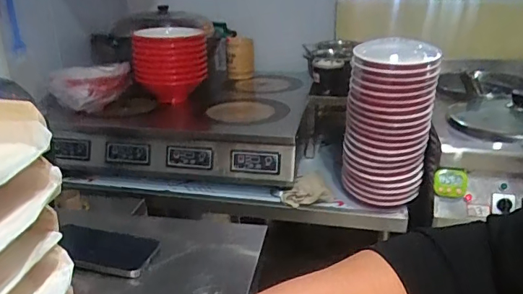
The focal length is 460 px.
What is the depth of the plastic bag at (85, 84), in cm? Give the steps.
Edges: (48, 90), (132, 82)
Real size ≈ 24.5 cm
Apparent size = √((132 - 48)² + (90 - 82)²) = 84 px
Depth = focal length · real size / apparent size = 460 · 24.5 / 84 = 134.2 cm
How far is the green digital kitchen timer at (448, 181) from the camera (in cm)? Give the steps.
Edges: (433, 183), (468, 183)
Real size ≈ 7.7 cm
Apparent size = 468 - 433 = 35 px
Depth = focal length · real size / apparent size = 460 · 7.7 / 35 = 101.2 cm
